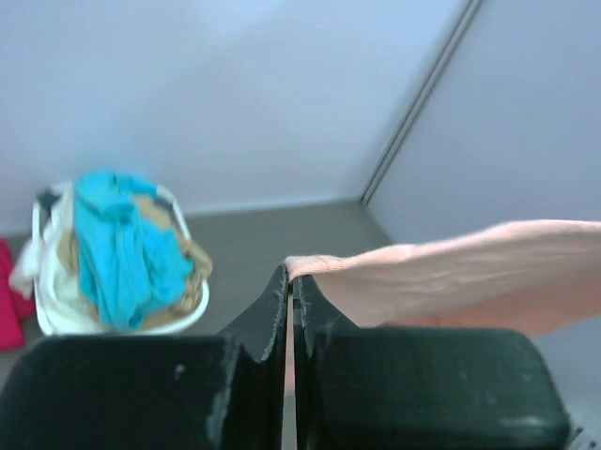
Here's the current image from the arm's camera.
### Can the camera see the cloth right now? (Y/N)
Y

### Range to the spot at pixel x=225, y=51, in millimetres?
657

